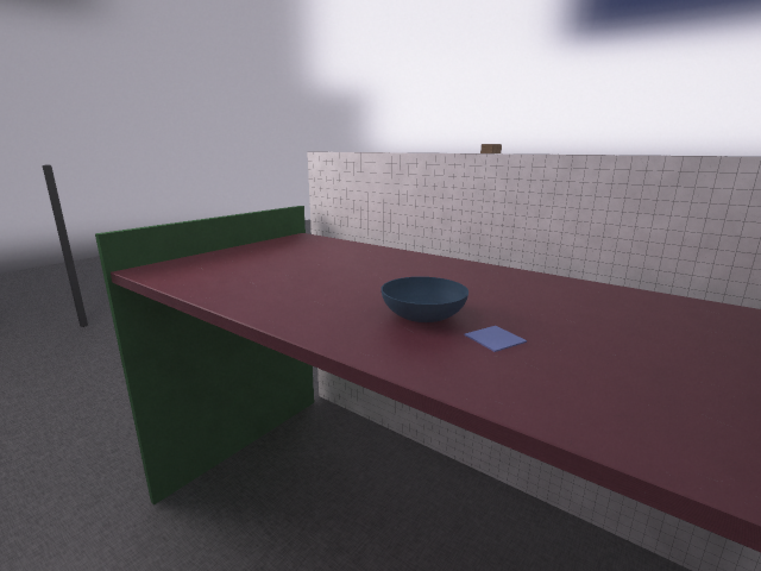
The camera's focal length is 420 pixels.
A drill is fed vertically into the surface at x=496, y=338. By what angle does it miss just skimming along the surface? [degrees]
Roughly 90 deg
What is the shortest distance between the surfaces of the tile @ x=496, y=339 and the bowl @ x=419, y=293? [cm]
Roughly 4.5 cm
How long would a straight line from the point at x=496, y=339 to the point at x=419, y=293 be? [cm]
Roughly 21.8 cm
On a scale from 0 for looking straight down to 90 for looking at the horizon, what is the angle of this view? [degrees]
Roughly 72 deg
